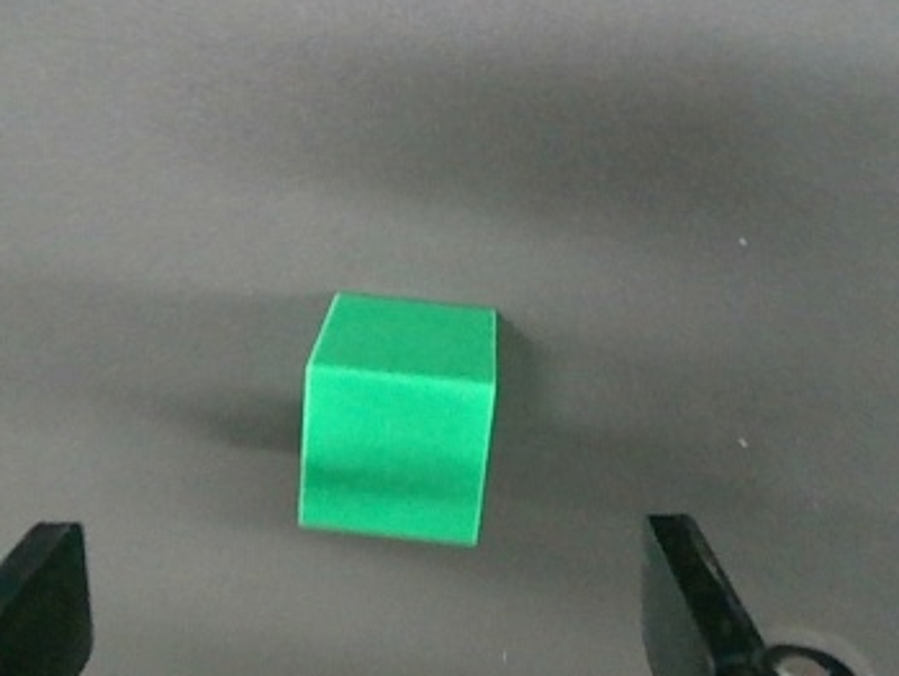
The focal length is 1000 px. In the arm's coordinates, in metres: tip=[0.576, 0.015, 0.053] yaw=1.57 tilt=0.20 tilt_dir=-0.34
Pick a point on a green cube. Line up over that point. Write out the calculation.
Green cube: pixel (404, 373)
Where the gripper would land: (385, 506)
Error right in the image ≈ 0.004 m
Error up in the image ≈ 0.027 m
Image right, in the arm's axes = (cos(yaw), sin(yaw)) = (cos(1.57), sin(1.57)) = (0.001, 1.000)
Image up, in the arm's axes = (-sin(yaw), cos(yaw)) = (-1.000, 0.001)
Move = error right · image right + error up · image up = 0.004 · (0.001, 1.000) + 0.027 · (-1.000, 0.001) = (-0.027, 0.004) m
New position = tip + move = (0.576, 0.015) + (-0.027, 0.004) = (0.549, 0.019) m
Distance to move = √((-0.027)² + 0.004²) = 0.027 m
Lined up already (within 0.02 m)? 0.027 ≥ 0.02, so no
